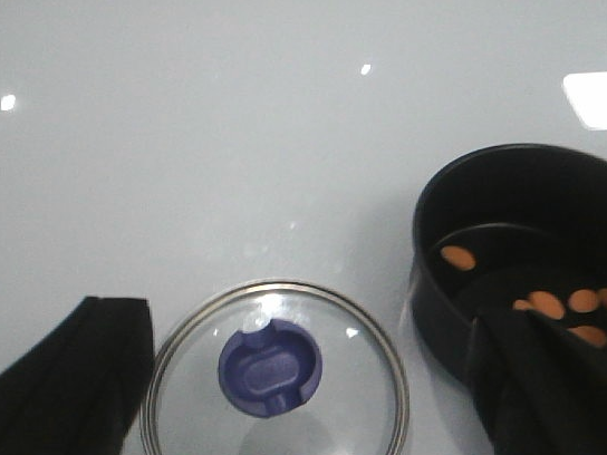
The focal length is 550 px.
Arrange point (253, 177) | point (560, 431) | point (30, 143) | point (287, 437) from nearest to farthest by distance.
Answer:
1. point (560, 431)
2. point (287, 437)
3. point (253, 177)
4. point (30, 143)

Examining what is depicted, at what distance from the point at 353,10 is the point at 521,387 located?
626 mm

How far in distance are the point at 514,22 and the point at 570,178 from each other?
31.6 cm

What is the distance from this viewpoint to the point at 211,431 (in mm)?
357

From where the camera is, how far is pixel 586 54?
1.893 ft

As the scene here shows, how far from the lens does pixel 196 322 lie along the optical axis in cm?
40.1

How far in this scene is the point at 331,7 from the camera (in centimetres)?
65.0

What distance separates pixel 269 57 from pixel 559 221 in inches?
13.58

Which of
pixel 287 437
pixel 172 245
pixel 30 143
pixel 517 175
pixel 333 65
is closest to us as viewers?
pixel 287 437

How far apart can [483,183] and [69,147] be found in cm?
37.4

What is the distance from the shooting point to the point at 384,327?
395mm

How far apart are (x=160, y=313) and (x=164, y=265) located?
0.138 feet

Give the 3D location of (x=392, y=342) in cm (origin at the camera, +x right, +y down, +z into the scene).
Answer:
(6.2, 8.0, 38.3)

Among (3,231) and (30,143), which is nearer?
(3,231)

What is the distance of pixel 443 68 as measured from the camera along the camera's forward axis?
1.872ft

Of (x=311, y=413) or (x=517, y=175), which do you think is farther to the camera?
(x=517, y=175)

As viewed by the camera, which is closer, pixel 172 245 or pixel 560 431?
pixel 560 431

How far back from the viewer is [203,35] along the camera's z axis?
2.042 feet

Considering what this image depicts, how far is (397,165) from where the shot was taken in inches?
19.23

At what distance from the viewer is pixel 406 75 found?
22.30 inches

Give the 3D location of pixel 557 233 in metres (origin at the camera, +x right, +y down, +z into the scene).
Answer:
(0.193, 0.005, 0.416)

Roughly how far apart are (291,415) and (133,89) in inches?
14.78

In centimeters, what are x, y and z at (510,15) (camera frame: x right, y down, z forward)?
(23.8, -24.5, 62.6)
